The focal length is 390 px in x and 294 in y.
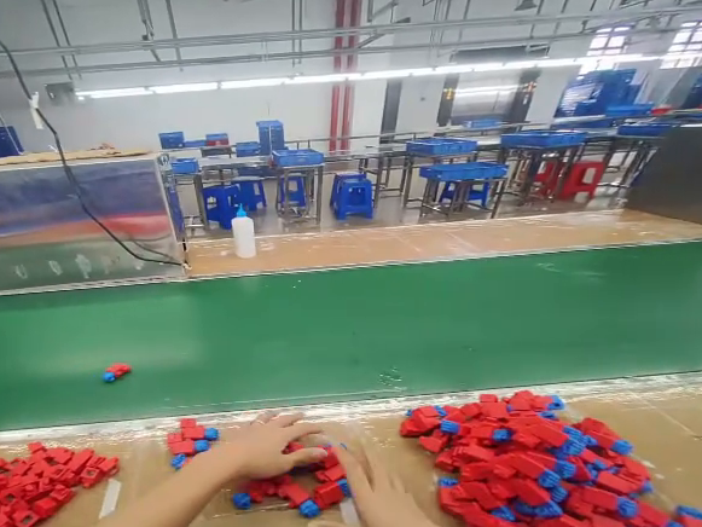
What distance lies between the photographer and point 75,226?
877mm

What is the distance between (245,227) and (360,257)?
0.365m

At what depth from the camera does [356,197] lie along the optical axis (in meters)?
4.558

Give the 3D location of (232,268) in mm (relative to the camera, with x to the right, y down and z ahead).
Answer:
(-352, 14, 1131)

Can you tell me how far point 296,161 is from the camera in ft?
11.958

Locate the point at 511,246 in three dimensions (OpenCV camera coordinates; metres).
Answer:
(0.460, -0.056, 1.371)

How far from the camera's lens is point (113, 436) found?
17.17 inches

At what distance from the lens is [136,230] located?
3.057 feet

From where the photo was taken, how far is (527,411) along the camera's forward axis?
51.8 centimetres

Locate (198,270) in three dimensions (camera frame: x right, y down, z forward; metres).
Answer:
(-0.453, 0.019, 1.106)

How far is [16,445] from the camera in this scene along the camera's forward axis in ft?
1.291

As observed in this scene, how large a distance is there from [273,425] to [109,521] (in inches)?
9.69

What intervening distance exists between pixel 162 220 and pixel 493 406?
86.6 centimetres

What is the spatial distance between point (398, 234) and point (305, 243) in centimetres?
29.7

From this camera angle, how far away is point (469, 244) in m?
1.363

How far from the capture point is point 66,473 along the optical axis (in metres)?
0.354
